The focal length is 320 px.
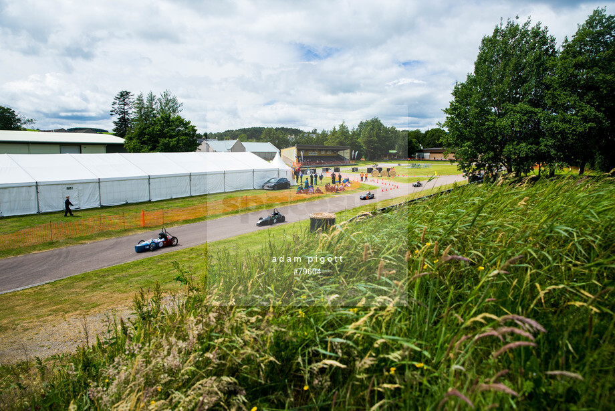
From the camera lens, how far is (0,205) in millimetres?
18078

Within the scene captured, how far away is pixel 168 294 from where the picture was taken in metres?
8.32

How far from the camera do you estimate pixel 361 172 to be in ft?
40.8

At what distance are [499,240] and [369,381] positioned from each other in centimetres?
218

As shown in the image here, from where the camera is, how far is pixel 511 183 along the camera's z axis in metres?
7.09

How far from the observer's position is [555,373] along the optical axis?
4.81ft

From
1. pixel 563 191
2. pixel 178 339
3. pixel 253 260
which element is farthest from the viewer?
pixel 563 191

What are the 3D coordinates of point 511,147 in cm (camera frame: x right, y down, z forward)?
(1297, -368, 2059)

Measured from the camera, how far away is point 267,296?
2879mm

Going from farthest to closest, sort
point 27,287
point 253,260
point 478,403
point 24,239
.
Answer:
point 24,239 → point 27,287 → point 253,260 → point 478,403

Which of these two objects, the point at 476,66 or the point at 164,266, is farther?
the point at 476,66

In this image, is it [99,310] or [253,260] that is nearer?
[253,260]

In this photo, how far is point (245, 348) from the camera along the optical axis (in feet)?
7.50

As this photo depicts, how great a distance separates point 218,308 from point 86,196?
2288cm

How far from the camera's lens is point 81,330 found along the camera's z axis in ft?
22.8

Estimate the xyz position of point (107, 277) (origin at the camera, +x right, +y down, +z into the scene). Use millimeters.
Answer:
(-6384, 2299, 10344)

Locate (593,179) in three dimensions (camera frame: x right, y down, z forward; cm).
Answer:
(540, -49, 609)

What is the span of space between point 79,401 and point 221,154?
15.8 meters

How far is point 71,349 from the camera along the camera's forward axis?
6219 mm

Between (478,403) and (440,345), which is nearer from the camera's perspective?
(478,403)

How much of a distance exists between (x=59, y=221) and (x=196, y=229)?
8.47 meters

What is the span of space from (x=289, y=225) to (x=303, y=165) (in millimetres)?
1869

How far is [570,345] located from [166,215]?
66.0ft
